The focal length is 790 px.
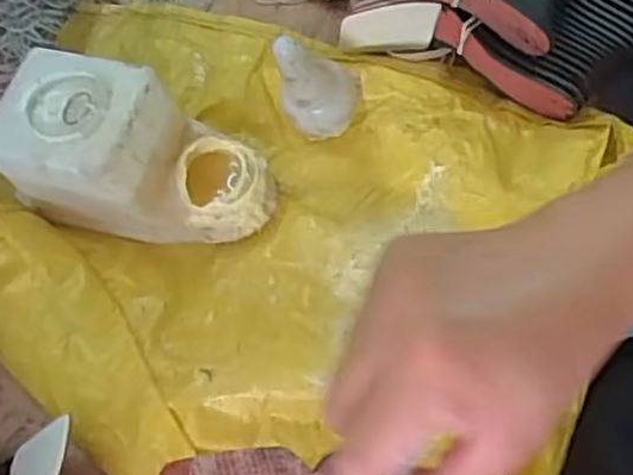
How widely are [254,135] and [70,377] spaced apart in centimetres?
25.9

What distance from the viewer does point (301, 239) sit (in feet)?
2.209

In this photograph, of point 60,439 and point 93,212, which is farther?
point 93,212

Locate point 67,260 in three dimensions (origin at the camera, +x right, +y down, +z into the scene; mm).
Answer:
(-204, 17, 686)

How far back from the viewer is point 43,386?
648 millimetres

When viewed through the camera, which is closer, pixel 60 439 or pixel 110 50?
pixel 60 439

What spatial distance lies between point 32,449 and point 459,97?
442 mm

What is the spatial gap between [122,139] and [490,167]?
0.302 m

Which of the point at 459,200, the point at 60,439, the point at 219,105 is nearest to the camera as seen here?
the point at 60,439

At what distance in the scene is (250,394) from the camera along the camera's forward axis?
61.0cm

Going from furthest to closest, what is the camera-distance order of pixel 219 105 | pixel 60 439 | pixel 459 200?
pixel 219 105, pixel 459 200, pixel 60 439

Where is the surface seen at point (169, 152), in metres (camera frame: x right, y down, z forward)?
(-0.125, -0.074, 0.696)

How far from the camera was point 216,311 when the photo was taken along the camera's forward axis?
65.3 cm

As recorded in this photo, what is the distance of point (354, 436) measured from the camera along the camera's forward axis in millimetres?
267

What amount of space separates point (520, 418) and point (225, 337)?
403mm

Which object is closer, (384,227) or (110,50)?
(384,227)

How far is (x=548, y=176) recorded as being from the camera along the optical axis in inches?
25.73

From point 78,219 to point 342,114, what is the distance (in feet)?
0.819

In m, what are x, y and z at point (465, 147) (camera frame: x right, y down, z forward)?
(0.130, -0.079, 0.676)

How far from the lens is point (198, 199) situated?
27.56 inches

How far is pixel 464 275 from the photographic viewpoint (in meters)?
0.268

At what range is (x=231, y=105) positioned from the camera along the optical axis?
74.1 centimetres
